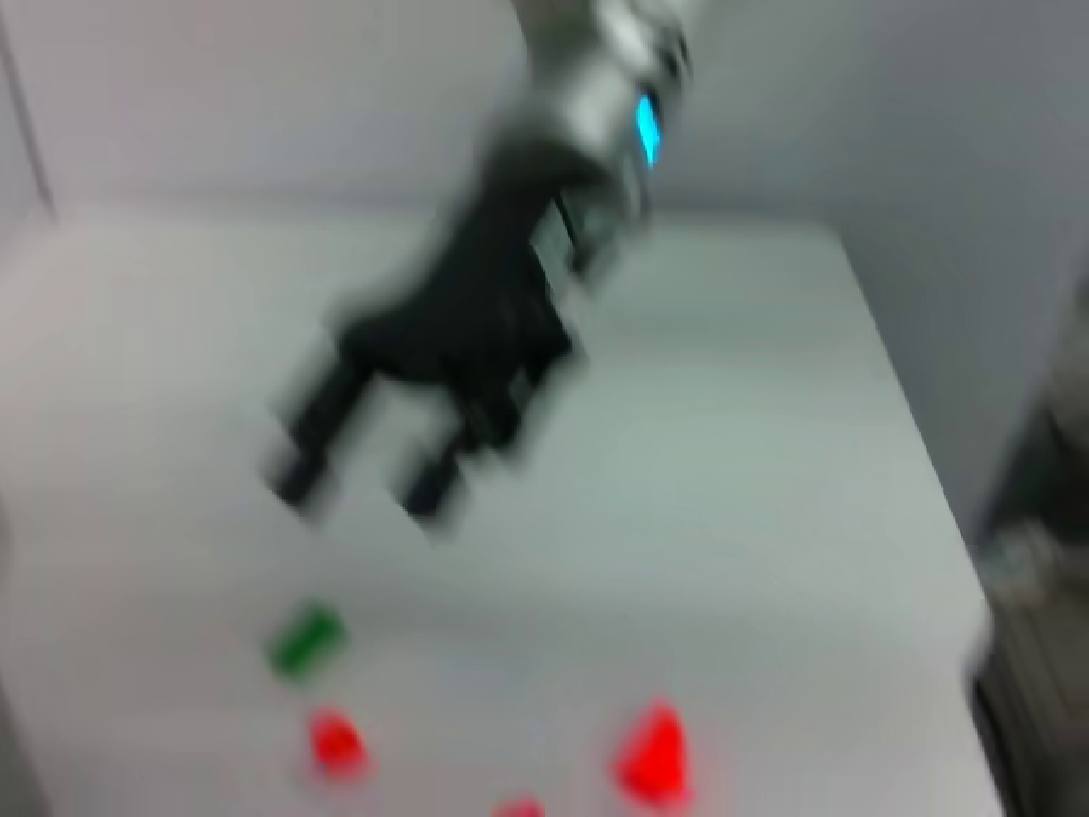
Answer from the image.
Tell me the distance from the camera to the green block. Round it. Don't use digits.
Forty-seven centimetres

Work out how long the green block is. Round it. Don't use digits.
Four centimetres

